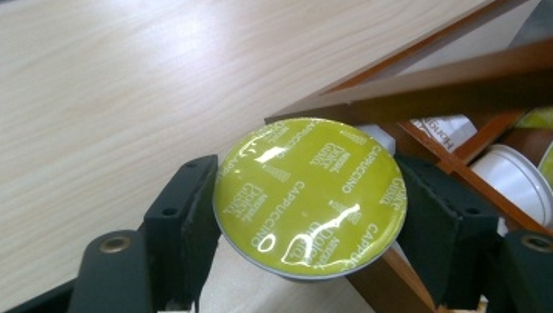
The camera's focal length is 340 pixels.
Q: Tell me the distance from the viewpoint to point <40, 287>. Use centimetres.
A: Approximately 18.0 cm.
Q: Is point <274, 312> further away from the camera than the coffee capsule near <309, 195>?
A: Yes.
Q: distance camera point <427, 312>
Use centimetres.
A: Maybe 13.1 cm.
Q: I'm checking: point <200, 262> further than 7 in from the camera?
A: No.
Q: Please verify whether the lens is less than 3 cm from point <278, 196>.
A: No.
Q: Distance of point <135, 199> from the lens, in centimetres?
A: 21.2 cm, roughly.
